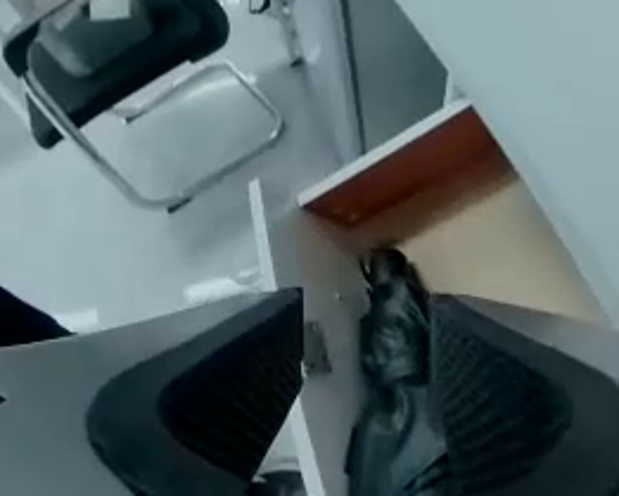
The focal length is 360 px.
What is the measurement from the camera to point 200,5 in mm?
624

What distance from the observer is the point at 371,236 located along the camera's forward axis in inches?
15.75

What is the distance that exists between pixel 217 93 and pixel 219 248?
0.557 meters

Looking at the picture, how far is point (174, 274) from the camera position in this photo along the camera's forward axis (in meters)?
0.984

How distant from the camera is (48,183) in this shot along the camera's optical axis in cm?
121.2

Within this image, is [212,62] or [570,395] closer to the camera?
[570,395]

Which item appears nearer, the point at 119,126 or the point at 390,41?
the point at 390,41

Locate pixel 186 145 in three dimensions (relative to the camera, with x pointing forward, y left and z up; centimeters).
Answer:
(111.2, 40.3, 30.6)

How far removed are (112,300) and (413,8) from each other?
3.558 feet

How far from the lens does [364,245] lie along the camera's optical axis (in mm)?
405

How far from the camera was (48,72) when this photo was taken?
27.05 inches

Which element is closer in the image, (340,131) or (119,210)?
(340,131)

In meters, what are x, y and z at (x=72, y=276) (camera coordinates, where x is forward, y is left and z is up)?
(1.064, 0.715, -0.126)

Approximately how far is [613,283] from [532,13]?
0.134m

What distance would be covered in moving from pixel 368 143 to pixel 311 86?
0.368 metres

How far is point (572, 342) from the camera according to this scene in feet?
0.243

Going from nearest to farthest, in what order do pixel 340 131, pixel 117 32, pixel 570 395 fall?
1. pixel 570 395
2. pixel 117 32
3. pixel 340 131

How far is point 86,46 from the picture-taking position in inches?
24.04

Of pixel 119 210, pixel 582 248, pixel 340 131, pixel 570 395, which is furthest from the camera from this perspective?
pixel 119 210

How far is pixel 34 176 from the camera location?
4.089 ft

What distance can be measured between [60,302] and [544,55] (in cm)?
128.7

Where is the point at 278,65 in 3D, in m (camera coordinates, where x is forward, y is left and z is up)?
(1.140, 0.124, 0.621)

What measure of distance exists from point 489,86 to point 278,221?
0.238 m
